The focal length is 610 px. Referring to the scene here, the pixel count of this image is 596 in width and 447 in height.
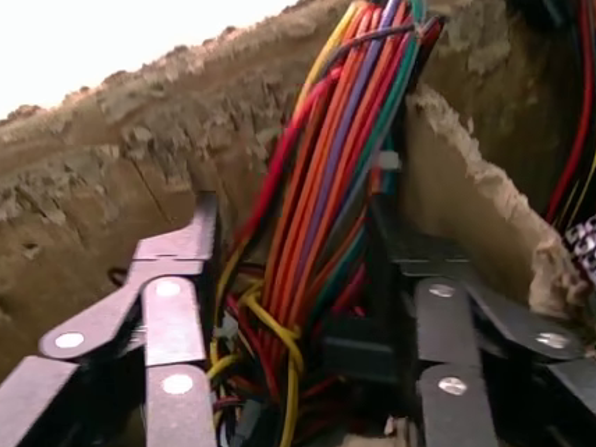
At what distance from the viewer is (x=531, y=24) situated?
0.568ft

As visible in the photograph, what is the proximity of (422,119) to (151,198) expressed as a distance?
0.267 ft

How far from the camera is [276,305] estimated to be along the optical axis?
0.552 feet

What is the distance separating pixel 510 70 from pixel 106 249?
0.135 meters

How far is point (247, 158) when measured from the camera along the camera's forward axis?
180 millimetres

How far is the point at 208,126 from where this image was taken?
0.554 feet

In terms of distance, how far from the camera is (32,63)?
0.644 m

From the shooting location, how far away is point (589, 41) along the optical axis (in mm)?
160

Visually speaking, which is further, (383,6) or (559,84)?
(559,84)

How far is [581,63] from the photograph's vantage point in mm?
169

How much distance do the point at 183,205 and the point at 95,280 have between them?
1.52 inches

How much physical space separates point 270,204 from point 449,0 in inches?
2.94

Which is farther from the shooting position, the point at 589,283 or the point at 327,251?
the point at 327,251

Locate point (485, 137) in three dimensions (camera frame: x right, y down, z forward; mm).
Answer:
(61, -28, 203)

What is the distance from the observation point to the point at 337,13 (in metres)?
0.161

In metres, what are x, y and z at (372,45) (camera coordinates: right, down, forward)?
(0.018, -0.043, 0.146)

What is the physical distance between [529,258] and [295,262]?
0.061 m

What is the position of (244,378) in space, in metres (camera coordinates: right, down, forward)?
(-0.016, 0.046, 0.182)

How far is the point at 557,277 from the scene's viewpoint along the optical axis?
118 millimetres

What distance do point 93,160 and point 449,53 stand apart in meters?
0.106
